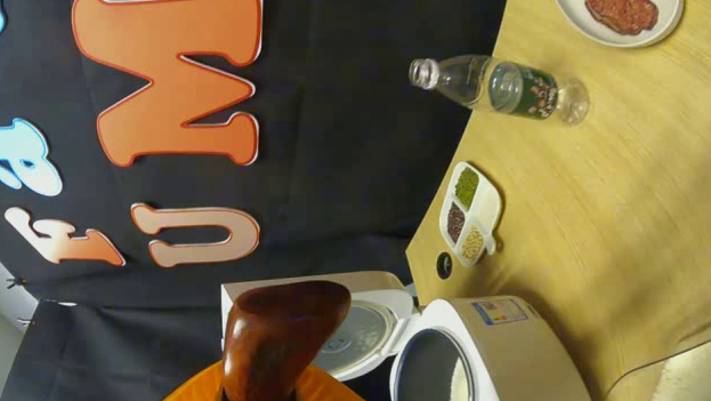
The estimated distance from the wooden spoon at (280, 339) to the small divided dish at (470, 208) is 59.7 cm.
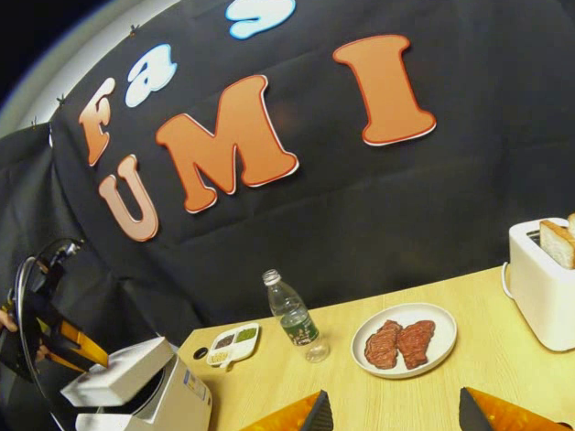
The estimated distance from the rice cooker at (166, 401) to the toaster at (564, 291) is 61.8 cm.
